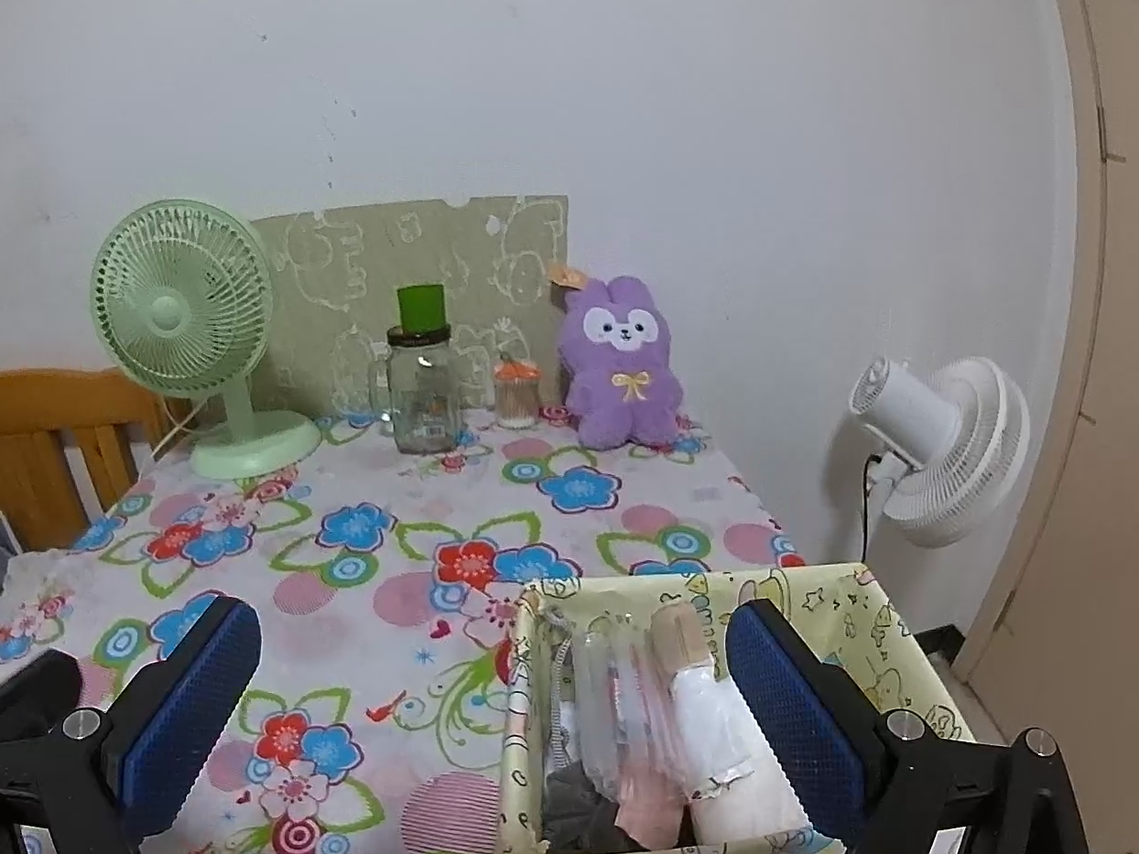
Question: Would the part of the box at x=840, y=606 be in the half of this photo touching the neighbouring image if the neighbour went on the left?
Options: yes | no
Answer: no

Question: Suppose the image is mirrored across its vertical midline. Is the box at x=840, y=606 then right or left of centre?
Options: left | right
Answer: left

